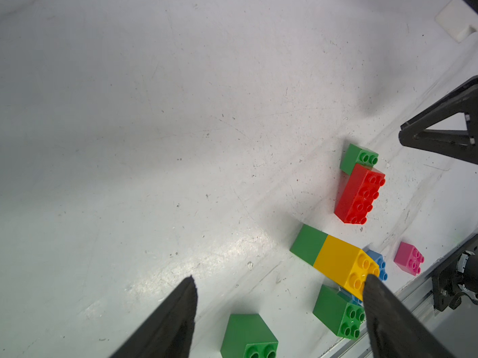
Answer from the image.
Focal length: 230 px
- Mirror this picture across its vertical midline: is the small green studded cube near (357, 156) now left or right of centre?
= left
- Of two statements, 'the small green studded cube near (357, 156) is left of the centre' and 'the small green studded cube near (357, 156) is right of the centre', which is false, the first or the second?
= the first
